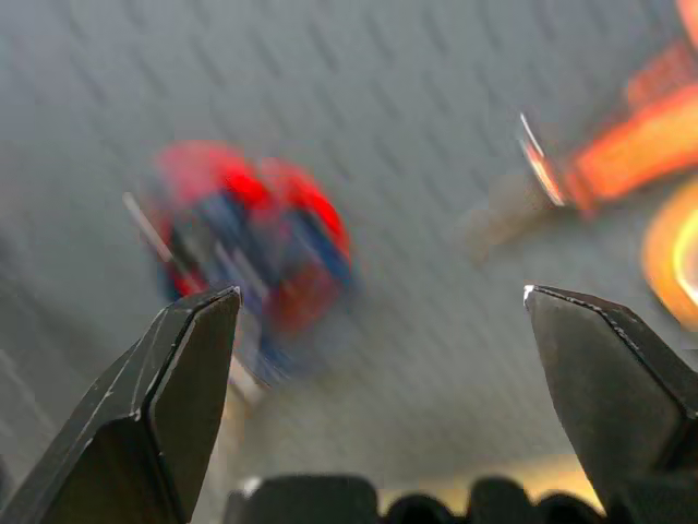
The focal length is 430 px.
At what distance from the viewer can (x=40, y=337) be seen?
0.739 feet

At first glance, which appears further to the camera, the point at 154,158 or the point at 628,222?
the point at 628,222

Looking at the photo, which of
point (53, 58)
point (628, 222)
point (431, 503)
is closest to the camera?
point (431, 503)

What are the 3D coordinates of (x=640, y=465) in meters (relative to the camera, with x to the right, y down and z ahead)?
(0.047, 0.033, 0.069)

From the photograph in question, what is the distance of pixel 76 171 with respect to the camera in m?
0.184

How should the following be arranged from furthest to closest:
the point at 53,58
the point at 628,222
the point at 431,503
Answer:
the point at 628,222 > the point at 53,58 > the point at 431,503

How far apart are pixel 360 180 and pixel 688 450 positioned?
0.518 ft

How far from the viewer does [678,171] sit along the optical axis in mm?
210

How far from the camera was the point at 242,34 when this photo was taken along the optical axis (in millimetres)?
164

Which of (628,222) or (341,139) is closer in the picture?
(341,139)

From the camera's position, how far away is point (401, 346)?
0.252 meters

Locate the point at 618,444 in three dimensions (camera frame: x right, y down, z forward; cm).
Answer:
(4.7, 3.2, 7.4)

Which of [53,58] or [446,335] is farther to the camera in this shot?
[446,335]

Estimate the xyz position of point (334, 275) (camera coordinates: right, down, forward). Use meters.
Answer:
(-0.008, 0.006, 0.222)

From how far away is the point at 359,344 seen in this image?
24.8 centimetres

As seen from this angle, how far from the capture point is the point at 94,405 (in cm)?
6.2

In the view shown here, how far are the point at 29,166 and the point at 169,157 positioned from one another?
0.195 feet

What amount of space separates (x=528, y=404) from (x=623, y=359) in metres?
0.240

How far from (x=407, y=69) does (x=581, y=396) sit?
0.467 feet

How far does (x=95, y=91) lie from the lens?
0.556ft

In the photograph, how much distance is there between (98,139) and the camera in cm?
17.8

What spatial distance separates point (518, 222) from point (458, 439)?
166 mm

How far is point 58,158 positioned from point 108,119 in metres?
0.029
